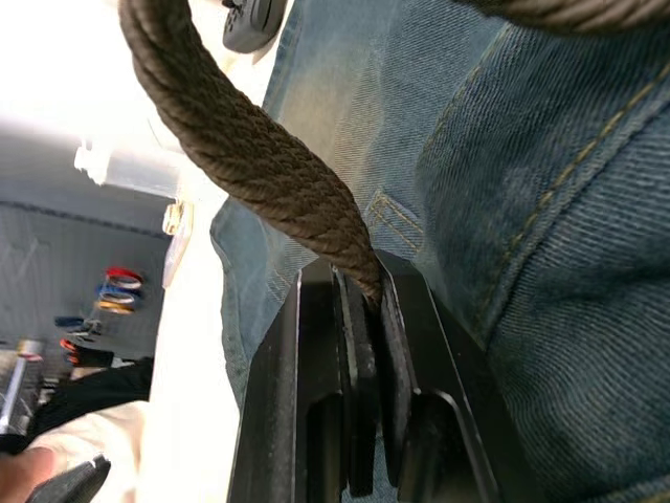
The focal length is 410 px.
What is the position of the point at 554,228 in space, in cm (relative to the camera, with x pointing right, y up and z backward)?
(4.1, 0.3, -7.4)

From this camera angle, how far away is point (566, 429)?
69mm

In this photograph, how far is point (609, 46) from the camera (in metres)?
0.068

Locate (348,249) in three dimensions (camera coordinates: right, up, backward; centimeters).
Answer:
(0.2, -0.1, -6.7)

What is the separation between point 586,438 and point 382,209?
0.093m

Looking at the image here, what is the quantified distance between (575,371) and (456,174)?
0.052m

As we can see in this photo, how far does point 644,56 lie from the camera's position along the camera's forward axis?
64 millimetres

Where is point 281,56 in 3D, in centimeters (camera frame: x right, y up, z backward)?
(-4.5, 16.3, -34.7)

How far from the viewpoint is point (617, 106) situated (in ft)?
0.224

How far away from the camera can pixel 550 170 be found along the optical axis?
0.079 metres

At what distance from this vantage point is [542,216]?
7.6 cm

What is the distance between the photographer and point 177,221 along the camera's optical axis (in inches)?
27.49

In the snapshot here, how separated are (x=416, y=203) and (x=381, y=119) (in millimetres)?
55

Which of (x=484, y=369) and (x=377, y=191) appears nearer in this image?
(x=484, y=369)

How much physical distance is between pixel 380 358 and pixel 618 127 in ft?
0.184

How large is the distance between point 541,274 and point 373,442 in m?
0.044

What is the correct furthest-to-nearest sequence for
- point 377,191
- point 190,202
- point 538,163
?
point 190,202 > point 377,191 > point 538,163

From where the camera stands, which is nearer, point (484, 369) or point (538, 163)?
point (484, 369)

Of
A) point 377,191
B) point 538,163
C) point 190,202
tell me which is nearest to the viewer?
point 538,163

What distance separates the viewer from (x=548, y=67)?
0.080 metres

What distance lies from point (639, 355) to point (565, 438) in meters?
0.019

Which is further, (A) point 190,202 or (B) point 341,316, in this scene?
(A) point 190,202

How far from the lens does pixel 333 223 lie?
0.064 meters
